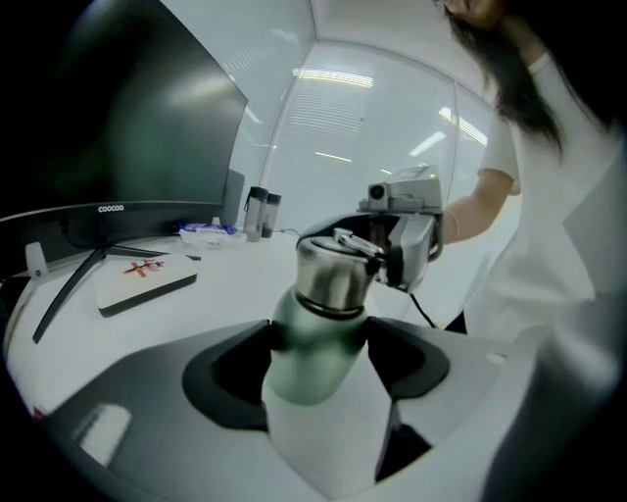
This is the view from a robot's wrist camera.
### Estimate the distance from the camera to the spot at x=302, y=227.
approximately 86.7 centimeters

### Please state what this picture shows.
The picture shows a bottle between the dark jaws of a gripper above a white desk, with a person and a second device beside it.

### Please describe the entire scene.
The fisheye view shows a white desk in a room with glossy, reflective panels behind it. A black monitor stands on the left near a white box with red markings, a packet and two dark containers. On the right, a person in white stands beside a grey device, while a gripper in the foreground surrounds a pale green bottle.

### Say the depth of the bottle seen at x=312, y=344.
approximately 8.4 centimeters

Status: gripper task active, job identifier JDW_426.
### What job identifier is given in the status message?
JDW_426

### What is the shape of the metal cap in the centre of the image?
The cap is roughly cylindrical.

